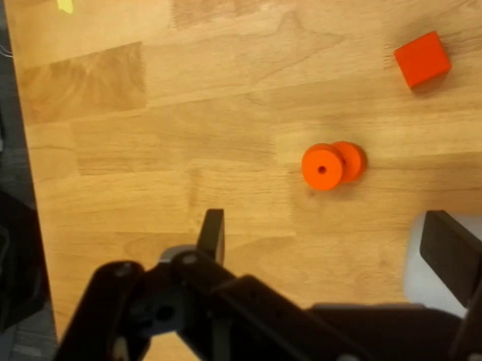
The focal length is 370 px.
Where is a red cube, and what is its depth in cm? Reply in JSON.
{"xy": [422, 59], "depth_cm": 29.3}
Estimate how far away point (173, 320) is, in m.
0.115
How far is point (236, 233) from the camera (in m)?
0.414
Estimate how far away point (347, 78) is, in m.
0.345
